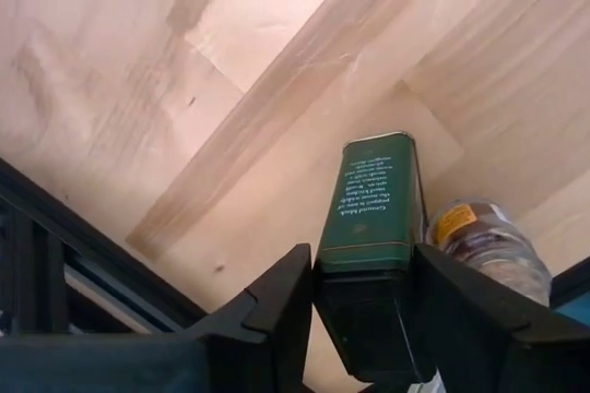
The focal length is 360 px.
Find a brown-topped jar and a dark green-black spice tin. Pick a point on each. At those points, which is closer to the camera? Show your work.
Brown-topped jar: pixel (486, 236), depth ~ 14.8 cm
Dark green-black spice tin: pixel (372, 197), depth ~ 11.8 cm
Depths: 11.8 < 14.8
Closer to the camera: dark green-black spice tin
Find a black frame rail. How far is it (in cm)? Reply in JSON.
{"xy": [38, 272], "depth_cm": 17.4}
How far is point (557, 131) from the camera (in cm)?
15.9
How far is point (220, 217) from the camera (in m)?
0.20
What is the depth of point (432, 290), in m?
0.09
